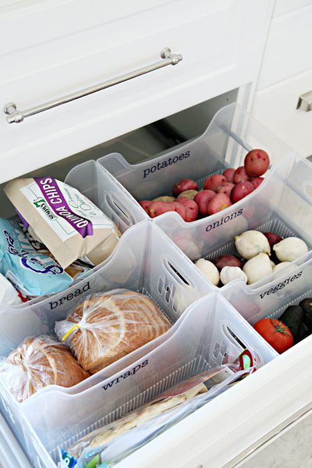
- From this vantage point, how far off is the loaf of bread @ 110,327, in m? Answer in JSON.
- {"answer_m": 1.354}
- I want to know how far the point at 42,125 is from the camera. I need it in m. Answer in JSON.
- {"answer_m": 1.339}
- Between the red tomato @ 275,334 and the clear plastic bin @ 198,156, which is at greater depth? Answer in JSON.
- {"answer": "clear plastic bin"}
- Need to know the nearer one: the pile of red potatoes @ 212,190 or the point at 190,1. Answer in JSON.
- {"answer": "point at 190,1"}
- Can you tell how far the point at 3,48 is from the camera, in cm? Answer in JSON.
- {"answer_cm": 122.1}
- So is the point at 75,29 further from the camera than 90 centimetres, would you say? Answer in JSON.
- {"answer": true}
